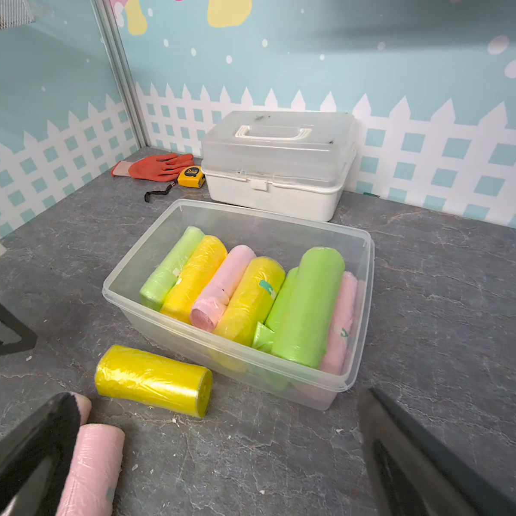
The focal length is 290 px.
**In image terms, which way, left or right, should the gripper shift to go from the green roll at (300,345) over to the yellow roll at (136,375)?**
Left

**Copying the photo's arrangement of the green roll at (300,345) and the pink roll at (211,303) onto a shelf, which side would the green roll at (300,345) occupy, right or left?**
Right

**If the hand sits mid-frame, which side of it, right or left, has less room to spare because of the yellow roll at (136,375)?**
Left

